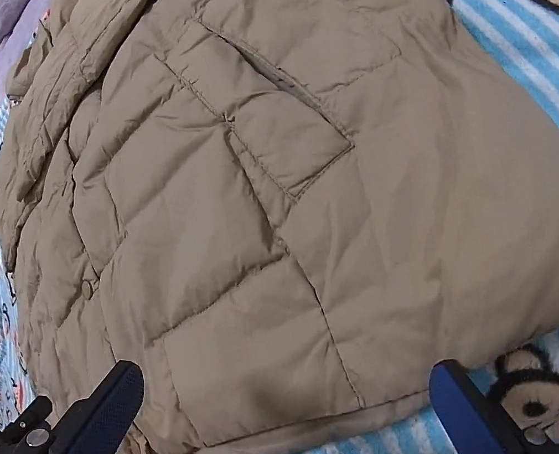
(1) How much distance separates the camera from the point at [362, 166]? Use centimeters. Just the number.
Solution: 13.3
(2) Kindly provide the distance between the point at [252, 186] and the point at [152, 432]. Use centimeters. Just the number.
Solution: 15.7
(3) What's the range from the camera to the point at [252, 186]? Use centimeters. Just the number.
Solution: 15.6
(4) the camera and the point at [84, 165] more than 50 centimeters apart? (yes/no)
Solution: no
